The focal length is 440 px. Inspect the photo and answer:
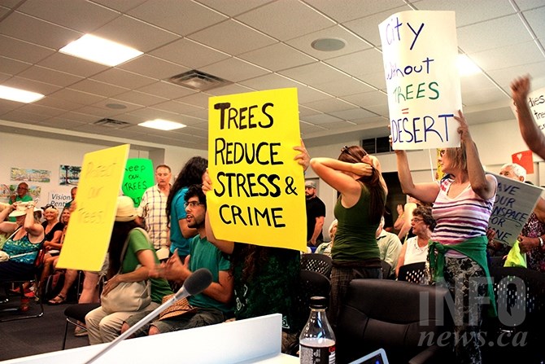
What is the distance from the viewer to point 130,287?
2.35 m

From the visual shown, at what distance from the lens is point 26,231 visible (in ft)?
15.0

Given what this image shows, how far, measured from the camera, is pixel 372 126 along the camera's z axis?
7.47 m

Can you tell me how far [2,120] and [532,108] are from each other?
326 inches

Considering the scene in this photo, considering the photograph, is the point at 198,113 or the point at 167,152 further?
the point at 167,152

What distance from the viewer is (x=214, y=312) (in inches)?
76.2

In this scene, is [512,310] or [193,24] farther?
[193,24]

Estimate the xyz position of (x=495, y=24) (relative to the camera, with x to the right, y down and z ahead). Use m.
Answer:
(1.87, -1.32, 3.71)

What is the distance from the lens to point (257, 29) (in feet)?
13.0

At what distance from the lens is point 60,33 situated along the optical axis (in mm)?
4176

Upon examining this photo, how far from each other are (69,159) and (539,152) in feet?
32.0

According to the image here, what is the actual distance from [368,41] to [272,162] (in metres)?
3.14

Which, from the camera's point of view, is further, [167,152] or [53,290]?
[167,152]

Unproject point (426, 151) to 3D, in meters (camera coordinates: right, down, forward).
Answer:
(2.69, -0.52, 7.71)

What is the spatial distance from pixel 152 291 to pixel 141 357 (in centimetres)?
166

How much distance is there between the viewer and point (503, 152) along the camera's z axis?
269 inches

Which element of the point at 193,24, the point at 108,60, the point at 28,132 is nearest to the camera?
the point at 193,24

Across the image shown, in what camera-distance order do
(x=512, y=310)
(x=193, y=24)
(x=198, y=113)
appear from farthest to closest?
1. (x=198, y=113)
2. (x=193, y=24)
3. (x=512, y=310)

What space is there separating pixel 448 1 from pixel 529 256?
1.91 m

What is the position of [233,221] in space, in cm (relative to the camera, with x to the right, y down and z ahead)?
(-13, 13, 151)

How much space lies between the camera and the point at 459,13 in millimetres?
3496

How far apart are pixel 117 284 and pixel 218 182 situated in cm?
116

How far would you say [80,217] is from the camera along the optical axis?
1210mm
